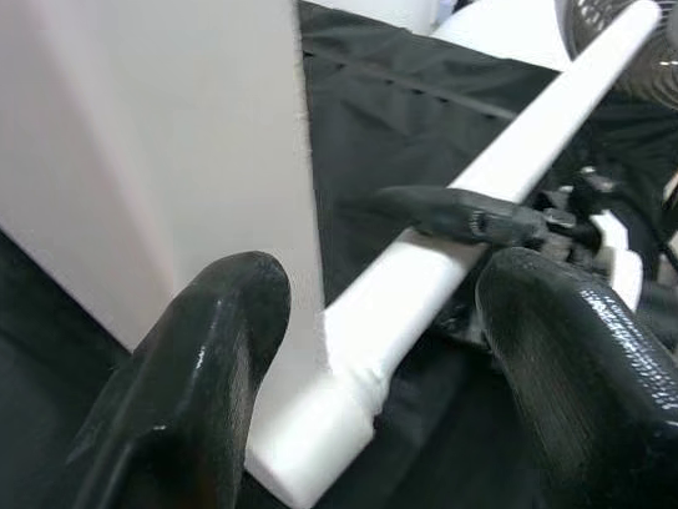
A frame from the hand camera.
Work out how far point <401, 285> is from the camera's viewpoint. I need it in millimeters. 220 mm
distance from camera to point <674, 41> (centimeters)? 51.4 cm
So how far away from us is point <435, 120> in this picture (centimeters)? 40.3 cm
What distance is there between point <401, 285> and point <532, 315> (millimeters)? 139 mm
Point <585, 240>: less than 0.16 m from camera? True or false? false
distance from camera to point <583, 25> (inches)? 20.5 in
